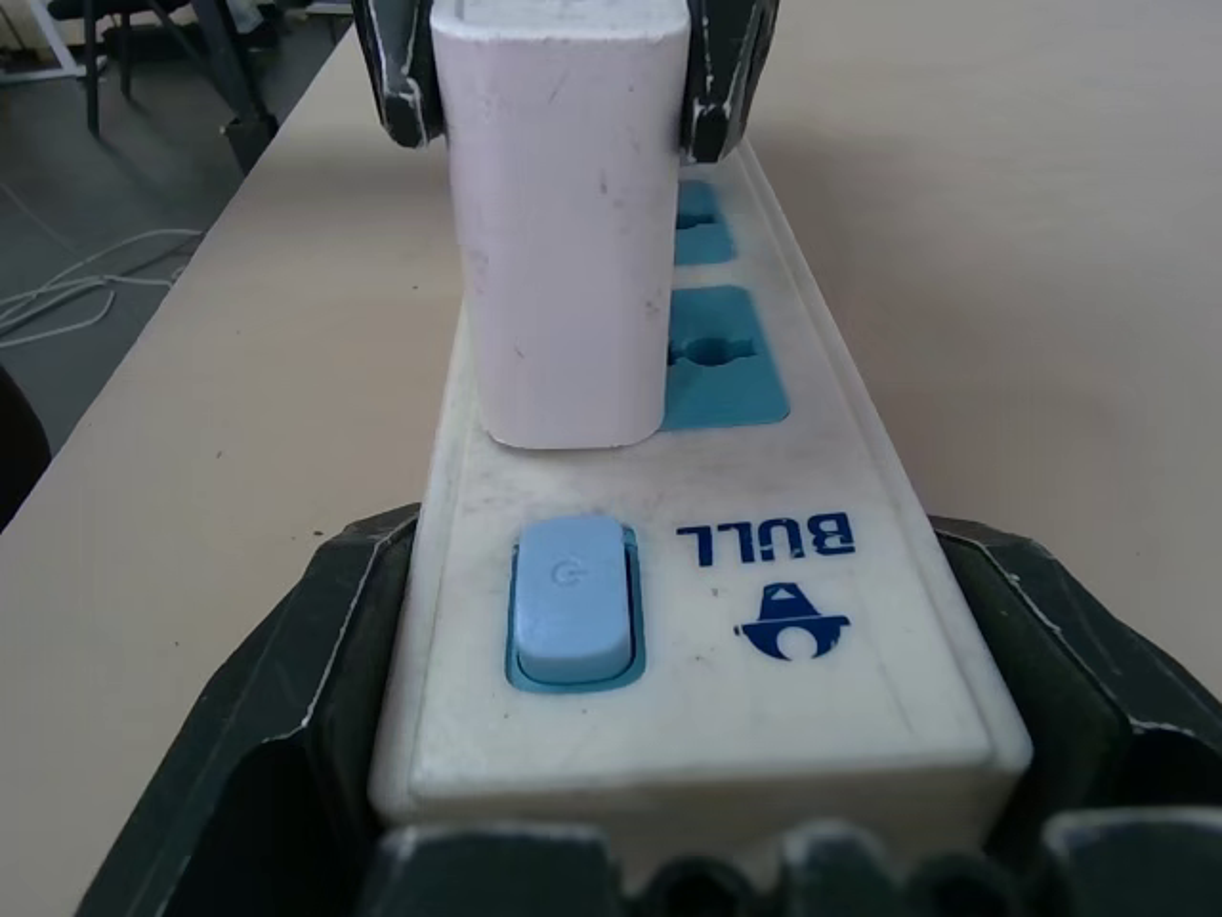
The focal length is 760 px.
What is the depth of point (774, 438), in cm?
9.1
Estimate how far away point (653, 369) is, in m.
0.088
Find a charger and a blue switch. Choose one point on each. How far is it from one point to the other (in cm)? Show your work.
Charger: at (552, 228), depth ≈ 7.8 cm
Blue switch: at (571, 597), depth ≈ 7.3 cm
Gap across the image ≈ 3.7 cm
Depth gap = 7.8 − 7.3 = 0.5 cm
Distance = √(gap across the image² + depth gap²) = √(3.7² + 0.5²) = 3.7 cm
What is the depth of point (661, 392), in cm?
9.1
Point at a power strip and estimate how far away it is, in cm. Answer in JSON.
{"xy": [804, 629], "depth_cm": 7.1}
